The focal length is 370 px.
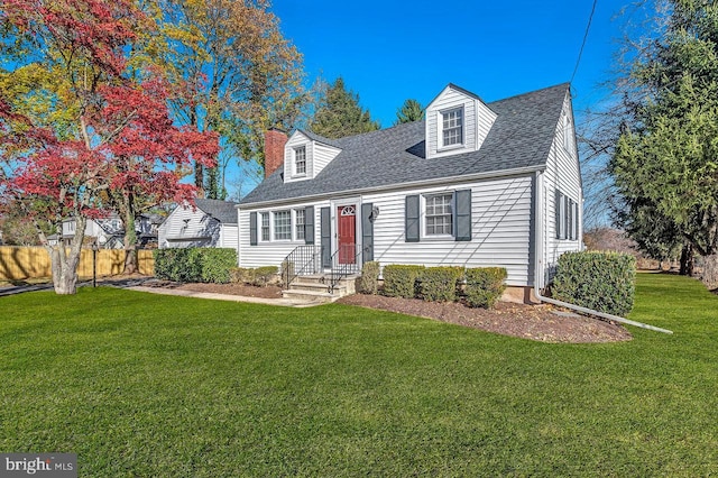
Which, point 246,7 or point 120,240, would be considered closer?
point 246,7

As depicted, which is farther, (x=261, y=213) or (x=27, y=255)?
(x=27, y=255)

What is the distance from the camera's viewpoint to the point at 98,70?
487 inches

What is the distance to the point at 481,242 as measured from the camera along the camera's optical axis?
9680 mm

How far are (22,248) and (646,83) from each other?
28.1m

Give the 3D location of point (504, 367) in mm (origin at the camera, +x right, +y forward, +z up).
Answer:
(1794, 4617, -1586)

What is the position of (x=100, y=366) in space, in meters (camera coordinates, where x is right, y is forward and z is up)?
(-3.23, 4.66, -1.59)

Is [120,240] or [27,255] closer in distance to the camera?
[27,255]

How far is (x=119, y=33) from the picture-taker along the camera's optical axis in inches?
448

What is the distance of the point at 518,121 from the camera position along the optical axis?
1091cm

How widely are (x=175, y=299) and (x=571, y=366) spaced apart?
398 inches

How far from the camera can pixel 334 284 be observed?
10844 millimetres

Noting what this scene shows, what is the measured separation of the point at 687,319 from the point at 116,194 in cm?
2396

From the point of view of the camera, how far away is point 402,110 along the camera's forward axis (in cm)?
3334

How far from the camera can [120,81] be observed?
497 inches

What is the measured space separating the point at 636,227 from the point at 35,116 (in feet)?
93.8

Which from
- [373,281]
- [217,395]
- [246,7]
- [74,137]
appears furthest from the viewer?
[246,7]

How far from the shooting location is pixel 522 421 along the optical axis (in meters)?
3.23

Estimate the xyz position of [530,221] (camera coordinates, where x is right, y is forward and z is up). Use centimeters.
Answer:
(409, 895, 42)

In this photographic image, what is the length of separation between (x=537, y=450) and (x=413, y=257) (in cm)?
809

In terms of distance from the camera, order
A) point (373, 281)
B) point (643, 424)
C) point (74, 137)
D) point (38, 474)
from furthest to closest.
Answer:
1. point (74, 137)
2. point (373, 281)
3. point (643, 424)
4. point (38, 474)

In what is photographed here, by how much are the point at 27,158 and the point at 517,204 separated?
13635 millimetres

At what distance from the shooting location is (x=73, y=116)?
18.0m
